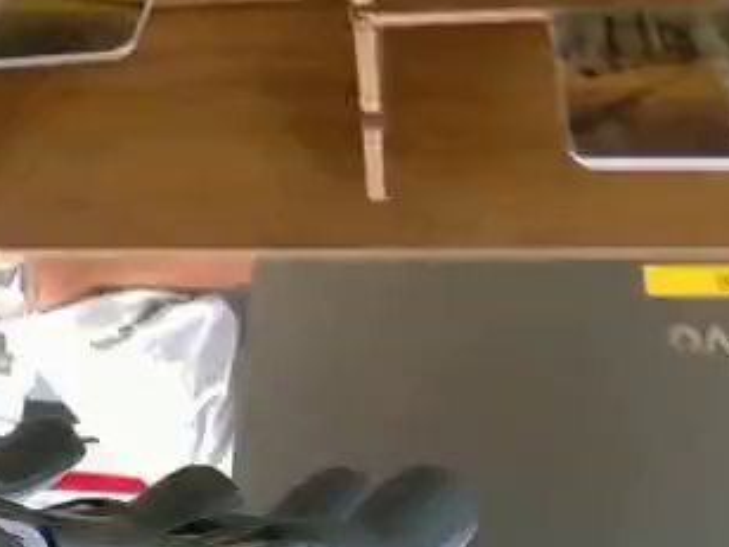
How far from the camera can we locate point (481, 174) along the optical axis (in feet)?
0.752

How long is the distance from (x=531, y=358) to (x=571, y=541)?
0.064 m

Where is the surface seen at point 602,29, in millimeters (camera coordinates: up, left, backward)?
(42, -40, -183)

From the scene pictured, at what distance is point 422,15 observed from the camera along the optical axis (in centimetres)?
18.3

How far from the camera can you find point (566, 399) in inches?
14.37

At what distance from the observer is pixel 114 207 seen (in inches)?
9.11

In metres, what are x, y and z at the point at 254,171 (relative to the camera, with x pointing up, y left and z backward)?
(0.023, 0.026, -0.232)

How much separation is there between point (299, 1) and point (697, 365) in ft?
0.658

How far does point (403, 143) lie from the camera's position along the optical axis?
0.233 metres

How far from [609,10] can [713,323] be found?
0.213m

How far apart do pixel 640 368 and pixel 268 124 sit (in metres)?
0.188

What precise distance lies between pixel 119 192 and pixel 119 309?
402 mm

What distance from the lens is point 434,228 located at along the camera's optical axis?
0.741 feet

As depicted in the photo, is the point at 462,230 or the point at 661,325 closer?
the point at 462,230

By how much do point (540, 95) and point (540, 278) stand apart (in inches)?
6.35

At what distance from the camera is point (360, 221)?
227 mm

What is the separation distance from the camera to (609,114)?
168 millimetres

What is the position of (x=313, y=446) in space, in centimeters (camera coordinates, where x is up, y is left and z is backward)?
(-6.0, 1.9, -36.3)

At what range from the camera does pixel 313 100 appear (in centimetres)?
23.6
